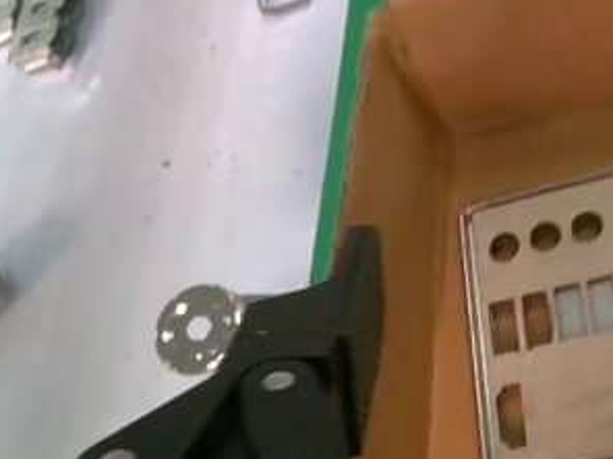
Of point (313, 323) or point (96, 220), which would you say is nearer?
point (313, 323)

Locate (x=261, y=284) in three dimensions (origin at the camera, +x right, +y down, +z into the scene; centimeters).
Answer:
(-1.8, 2.4, 41.1)

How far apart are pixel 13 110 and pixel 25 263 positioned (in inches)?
4.35

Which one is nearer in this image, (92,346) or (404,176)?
(404,176)

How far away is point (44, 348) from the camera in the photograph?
458 millimetres

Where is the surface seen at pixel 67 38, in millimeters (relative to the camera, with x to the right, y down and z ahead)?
(-134, -111, 556)

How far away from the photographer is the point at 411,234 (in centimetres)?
22.3

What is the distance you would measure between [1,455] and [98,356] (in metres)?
0.06

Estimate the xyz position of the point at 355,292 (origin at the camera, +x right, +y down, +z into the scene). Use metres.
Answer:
(0.008, 0.010, 0.147)

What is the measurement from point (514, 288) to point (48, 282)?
0.32m

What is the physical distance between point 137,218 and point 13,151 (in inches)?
4.41

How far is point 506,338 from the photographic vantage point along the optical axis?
21.3 cm

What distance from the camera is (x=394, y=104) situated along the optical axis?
0.731 feet

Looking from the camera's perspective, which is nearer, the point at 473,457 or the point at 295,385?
the point at 295,385

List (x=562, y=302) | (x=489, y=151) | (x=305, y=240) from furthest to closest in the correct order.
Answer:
(x=305, y=240) > (x=489, y=151) > (x=562, y=302)

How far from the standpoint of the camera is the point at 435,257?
0.23 meters

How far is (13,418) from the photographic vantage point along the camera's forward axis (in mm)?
446

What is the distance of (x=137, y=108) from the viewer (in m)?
0.51

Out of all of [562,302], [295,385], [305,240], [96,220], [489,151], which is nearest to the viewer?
[295,385]

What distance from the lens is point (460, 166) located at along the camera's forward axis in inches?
9.72

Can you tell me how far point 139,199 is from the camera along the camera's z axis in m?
0.47

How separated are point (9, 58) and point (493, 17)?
0.41m
